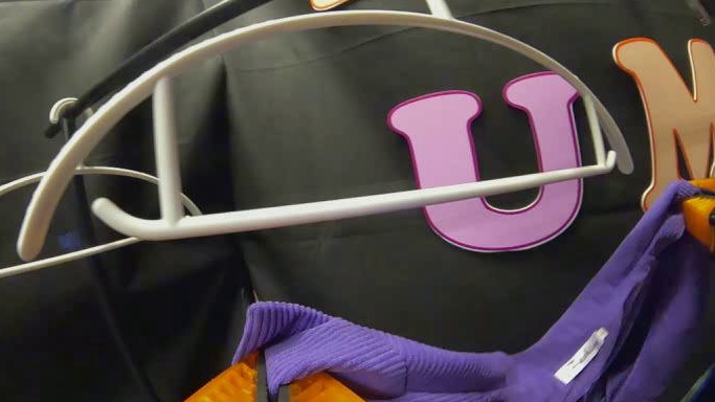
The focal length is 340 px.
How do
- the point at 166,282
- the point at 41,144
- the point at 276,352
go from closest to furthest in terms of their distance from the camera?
the point at 276,352
the point at 41,144
the point at 166,282

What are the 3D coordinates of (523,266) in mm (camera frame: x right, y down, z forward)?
(250, 105, 443)

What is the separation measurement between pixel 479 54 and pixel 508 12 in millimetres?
105

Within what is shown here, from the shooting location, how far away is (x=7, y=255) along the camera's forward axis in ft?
0.768

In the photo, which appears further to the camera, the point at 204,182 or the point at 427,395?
the point at 204,182

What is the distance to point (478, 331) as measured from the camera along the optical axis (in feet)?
1.536

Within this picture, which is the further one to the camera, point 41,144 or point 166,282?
point 166,282

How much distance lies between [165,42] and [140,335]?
0.440 meters

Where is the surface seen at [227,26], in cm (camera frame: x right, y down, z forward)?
(-25.9, -43.9, 60.1)

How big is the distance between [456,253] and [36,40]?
76.4 cm

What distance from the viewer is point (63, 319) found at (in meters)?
0.280

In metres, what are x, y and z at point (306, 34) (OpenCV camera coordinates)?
(-0.077, -0.349, 0.543)

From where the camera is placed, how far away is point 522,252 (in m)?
0.442

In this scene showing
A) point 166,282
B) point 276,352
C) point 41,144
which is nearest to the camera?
point 276,352

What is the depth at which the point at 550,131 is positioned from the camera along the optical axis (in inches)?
16.00

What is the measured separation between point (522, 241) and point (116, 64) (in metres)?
0.719

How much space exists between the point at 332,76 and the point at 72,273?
0.531 metres

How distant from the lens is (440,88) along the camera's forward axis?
1.547ft

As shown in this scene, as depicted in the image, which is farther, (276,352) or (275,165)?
(275,165)

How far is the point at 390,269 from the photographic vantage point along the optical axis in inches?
20.00

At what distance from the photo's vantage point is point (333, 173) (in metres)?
0.561

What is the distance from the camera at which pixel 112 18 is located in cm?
41.0

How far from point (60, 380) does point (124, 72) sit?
1.488 feet
